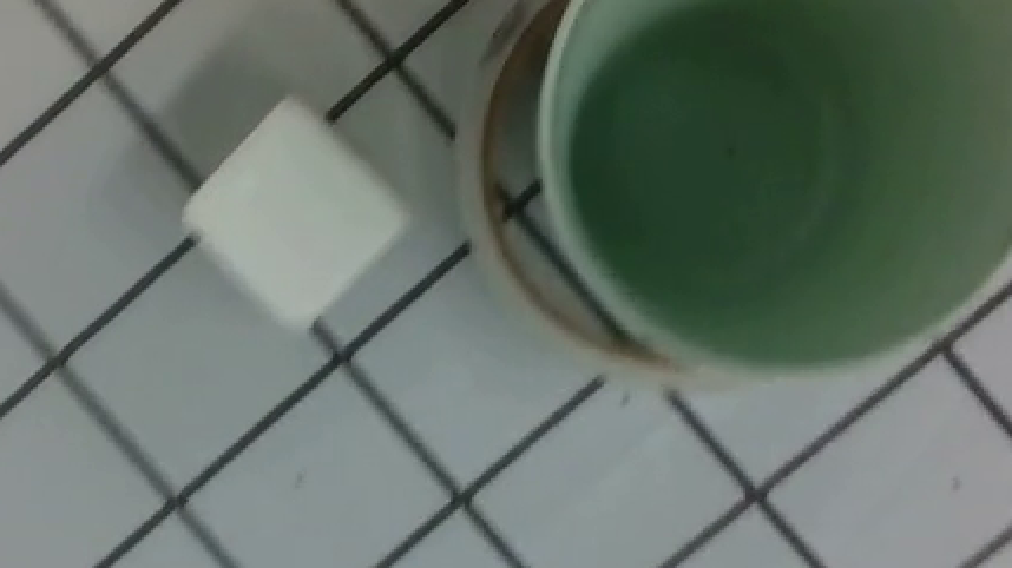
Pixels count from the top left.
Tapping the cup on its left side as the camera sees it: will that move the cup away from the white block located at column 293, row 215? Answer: Yes
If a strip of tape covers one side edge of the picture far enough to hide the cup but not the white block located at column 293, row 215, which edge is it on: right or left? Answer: Right
